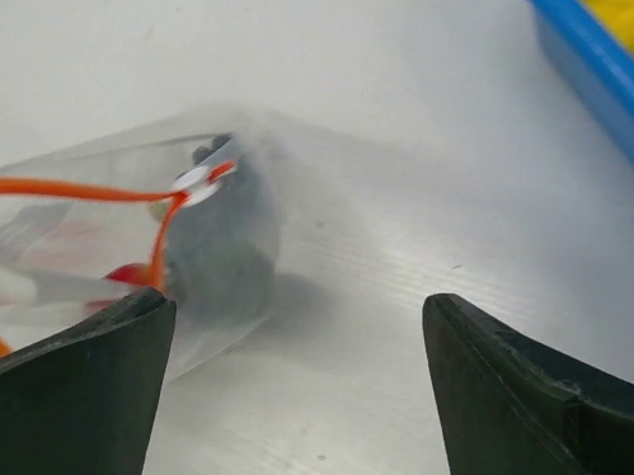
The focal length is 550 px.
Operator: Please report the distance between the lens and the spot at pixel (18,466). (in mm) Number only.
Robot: 70
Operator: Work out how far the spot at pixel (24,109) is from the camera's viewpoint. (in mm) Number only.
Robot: 552
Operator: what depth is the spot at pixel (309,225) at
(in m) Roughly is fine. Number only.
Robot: 0.43
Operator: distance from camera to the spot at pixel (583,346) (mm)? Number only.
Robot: 352
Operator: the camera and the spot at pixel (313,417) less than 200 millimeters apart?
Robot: No
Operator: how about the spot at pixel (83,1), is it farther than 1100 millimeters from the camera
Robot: No
